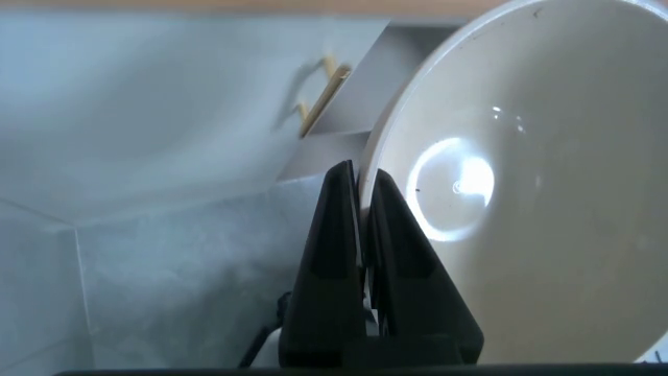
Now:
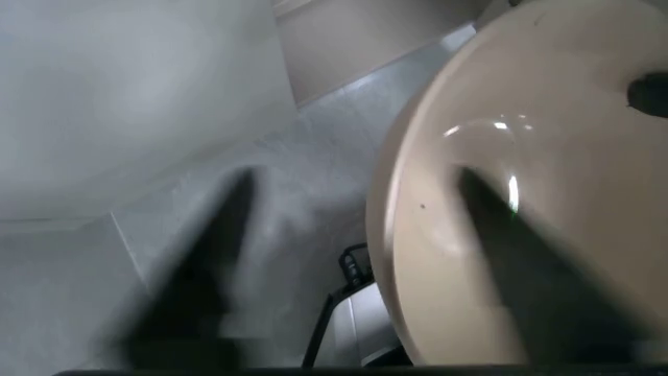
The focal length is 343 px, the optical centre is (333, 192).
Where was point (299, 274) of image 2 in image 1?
[227, 314]
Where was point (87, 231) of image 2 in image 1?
[54, 239]
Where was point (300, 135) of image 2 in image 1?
[257, 203]
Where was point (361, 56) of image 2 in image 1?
[319, 163]
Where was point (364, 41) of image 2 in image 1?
[324, 153]
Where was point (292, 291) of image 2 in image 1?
[218, 329]
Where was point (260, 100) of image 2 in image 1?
[255, 178]
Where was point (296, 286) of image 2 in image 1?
[223, 325]
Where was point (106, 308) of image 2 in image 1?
[54, 313]
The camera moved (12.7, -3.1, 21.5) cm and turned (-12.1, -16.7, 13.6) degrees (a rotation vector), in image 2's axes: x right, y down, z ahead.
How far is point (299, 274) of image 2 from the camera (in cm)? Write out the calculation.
Match in image 1: (227, 314)
Lens distortion: small
Without the rotation = (227, 314) rotated by (12.1, 16.7, -13.6) degrees = (353, 243)
Parallax in x = 353 - 299 = 54 px
Pixels from centre = 353 - 333 = 20 px
Depth = (focal length × move right - pixels from centre × move ahead) / parallax = (343 × 12.7 - 20 × 21.5) / 54 = (4356.1 - 430) / 54 = 3926.1 / 54 = 72.7 cm
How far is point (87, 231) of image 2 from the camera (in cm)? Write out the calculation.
Match in image 1: (54, 239)
Lens distortion: small
Without the rotation = (54, 239) rotated by (12.1, 16.7, -13.6) degrees = (202, 207)
Parallax in x = 202 - 87 = 115 px
Pixels from centre = 202 - 333 = -131 px
Depth = (focal length × move right - pixels from centre × move ahead) / parallax = (343 × 12.7 - (-131) × 21.5) / 115 = (4356.1 - (-2816.5)) / 115 = 7172.6 / 115 = 62.4 cm
